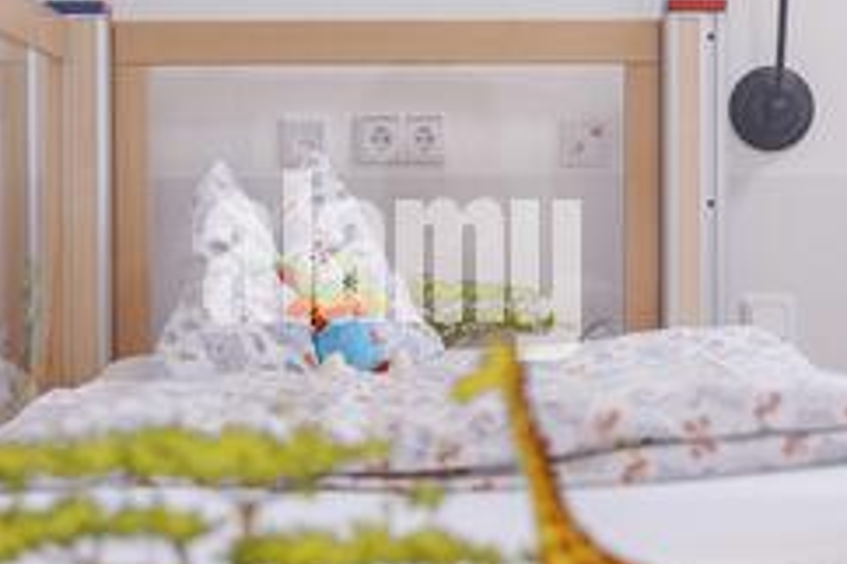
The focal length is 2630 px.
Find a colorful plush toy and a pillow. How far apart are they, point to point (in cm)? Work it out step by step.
Colorful plush toy: pixel (334, 310), depth: about 427.9 cm
Pillow: pixel (232, 292), depth: about 434.7 cm
Difference in the image plane: about 17.2 cm
Depth difference = 434.7 - 427.9 = 6.8 cm
Distance = sqrt(difference in the image plane^2 + depth difference^2) = sqrt(17.2^2 + 6.8^2) = 18.5 cm
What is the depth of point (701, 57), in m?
5.018
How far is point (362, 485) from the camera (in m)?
3.265
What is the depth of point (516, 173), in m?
4.530
